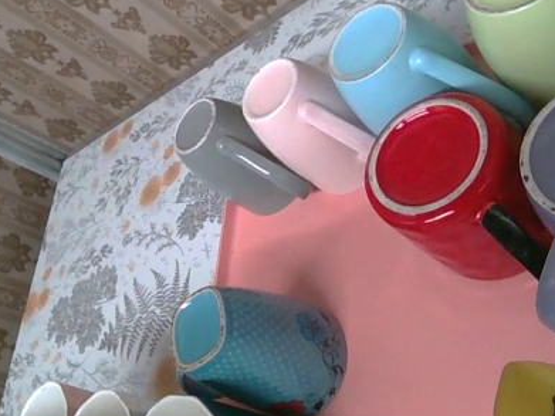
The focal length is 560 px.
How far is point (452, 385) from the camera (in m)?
0.323
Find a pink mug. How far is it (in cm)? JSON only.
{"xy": [294, 107], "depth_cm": 38.0}
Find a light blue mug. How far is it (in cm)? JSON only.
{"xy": [395, 60], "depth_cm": 32.3}
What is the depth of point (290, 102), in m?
0.379
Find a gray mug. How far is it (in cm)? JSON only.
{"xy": [217, 146], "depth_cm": 43.7}
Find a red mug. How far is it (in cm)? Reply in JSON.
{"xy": [442, 171], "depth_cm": 28.9}
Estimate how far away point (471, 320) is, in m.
0.330
